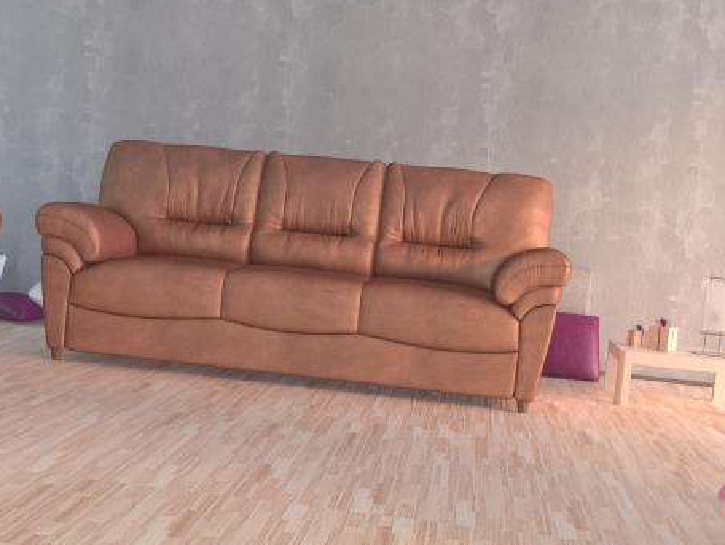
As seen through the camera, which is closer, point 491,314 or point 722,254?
point 491,314

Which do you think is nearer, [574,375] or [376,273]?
[376,273]

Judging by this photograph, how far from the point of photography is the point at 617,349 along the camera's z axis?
249 inches

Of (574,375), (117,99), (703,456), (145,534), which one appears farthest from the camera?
(117,99)

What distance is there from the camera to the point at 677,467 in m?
4.75

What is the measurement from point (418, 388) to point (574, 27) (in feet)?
8.15

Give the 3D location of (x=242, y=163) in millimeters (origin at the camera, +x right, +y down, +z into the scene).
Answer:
(-550, -501, 6477)

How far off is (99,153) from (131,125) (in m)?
0.23

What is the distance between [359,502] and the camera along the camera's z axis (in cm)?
368

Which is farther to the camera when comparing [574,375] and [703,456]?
[574,375]

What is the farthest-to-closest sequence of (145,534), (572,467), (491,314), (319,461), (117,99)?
(117,99) → (491,314) → (572,467) → (319,461) → (145,534)

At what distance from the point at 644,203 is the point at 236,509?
14.1 feet

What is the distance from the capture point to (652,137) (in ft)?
23.8

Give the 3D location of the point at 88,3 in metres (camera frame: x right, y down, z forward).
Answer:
(-1.46, -1.43, 7.45)

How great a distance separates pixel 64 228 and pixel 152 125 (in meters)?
1.83

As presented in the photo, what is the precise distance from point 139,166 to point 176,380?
1.30 meters

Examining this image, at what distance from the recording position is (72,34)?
7466mm

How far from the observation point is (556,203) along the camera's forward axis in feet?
24.0

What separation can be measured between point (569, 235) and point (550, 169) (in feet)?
1.14

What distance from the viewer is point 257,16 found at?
739 cm

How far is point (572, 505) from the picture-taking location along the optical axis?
393 centimetres

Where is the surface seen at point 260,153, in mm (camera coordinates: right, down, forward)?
(-472, -548, 6515)

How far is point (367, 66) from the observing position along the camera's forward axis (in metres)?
7.36
